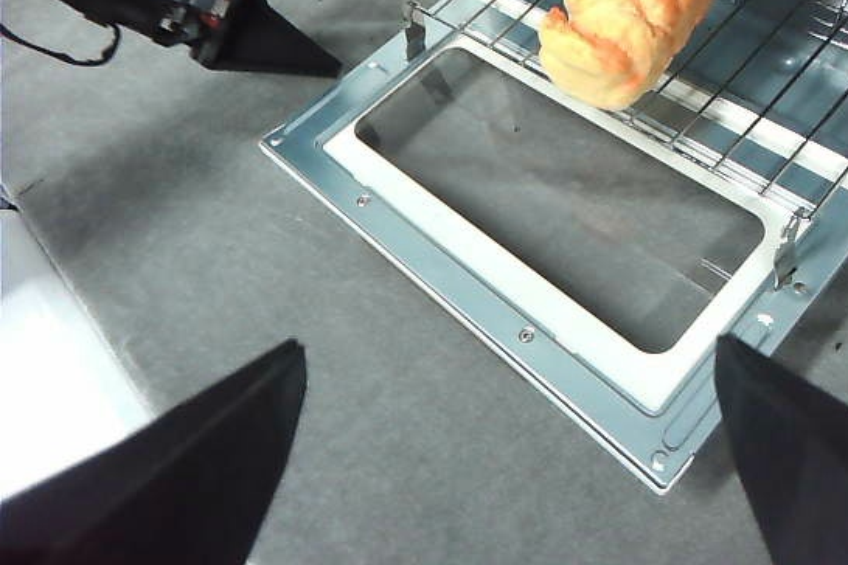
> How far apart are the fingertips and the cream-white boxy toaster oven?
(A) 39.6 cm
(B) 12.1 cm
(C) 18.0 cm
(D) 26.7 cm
(D) 26.7 cm
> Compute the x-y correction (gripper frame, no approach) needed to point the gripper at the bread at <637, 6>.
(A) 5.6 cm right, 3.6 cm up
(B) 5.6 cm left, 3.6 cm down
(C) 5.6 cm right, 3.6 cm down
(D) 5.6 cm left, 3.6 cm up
(A) 5.6 cm right, 3.6 cm up
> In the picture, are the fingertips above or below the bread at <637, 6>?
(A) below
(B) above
(A) below
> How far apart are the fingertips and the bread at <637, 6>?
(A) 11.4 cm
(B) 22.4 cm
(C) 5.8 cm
(B) 22.4 cm
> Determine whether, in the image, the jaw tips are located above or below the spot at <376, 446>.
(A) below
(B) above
(B) above
